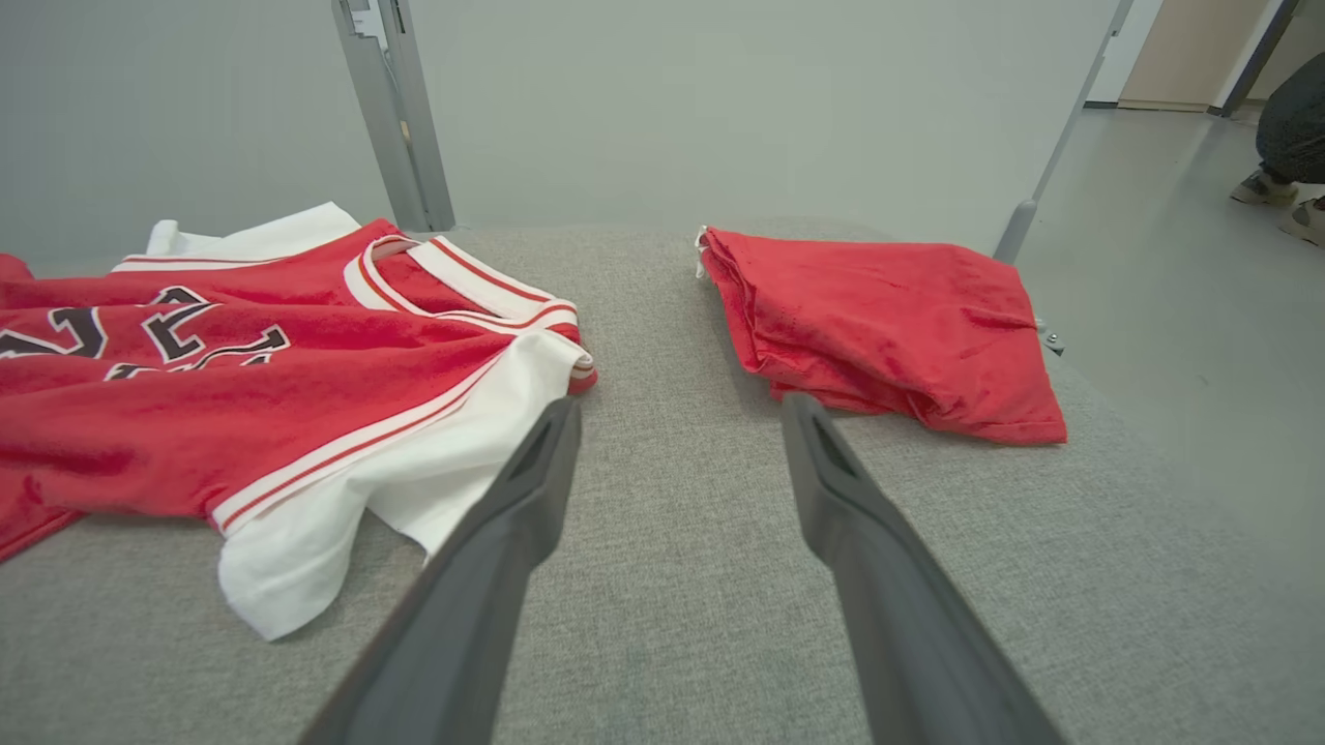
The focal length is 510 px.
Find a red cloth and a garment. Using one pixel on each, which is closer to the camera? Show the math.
Red cloth: pixel (885, 327), depth ≈ 23.1 cm
Garment: pixel (260, 391), depth ≈ 20.6 cm
Compare the depths: 20.6 < 23.1
Closer to the camera: garment
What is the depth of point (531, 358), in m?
0.217
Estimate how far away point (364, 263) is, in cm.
28.9
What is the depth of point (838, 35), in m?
0.655
